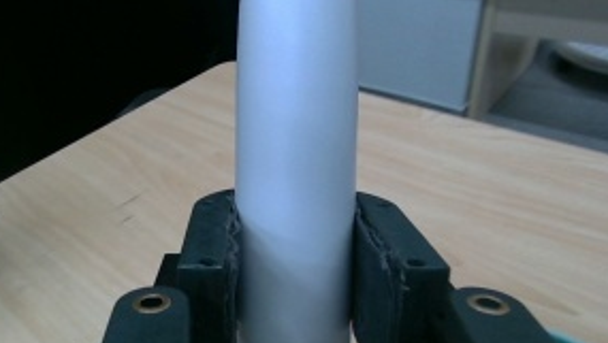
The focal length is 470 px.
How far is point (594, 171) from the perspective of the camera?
16.25 inches

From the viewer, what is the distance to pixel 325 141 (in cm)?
8.9

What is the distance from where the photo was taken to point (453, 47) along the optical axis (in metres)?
1.40

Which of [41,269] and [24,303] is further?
[41,269]

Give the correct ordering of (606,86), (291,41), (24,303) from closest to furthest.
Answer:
1. (291,41)
2. (24,303)
3. (606,86)

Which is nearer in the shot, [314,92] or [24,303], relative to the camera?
[314,92]

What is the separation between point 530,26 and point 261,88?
4.654 ft

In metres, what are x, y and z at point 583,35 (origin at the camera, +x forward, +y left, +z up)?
(1.270, -0.695, 0.340)

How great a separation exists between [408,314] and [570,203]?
1.183 feet

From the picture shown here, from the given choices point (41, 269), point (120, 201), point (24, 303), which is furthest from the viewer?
point (120, 201)

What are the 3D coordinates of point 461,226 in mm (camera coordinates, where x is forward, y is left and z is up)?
(367, -119, -43)

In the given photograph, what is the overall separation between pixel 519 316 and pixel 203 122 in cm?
48.3

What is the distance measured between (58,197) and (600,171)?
482mm

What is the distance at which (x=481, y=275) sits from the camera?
326 mm

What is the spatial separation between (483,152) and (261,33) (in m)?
0.40

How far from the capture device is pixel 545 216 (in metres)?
0.37

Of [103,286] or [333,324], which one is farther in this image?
[103,286]

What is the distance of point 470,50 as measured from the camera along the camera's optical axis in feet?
4.54

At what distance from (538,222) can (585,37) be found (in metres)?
1.11

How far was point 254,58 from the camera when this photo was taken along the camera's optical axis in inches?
3.49

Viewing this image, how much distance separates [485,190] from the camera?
40.0 cm

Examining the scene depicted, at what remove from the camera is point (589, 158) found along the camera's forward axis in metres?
0.43

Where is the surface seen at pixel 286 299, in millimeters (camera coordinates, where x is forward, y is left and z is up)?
(88, 3, -25)
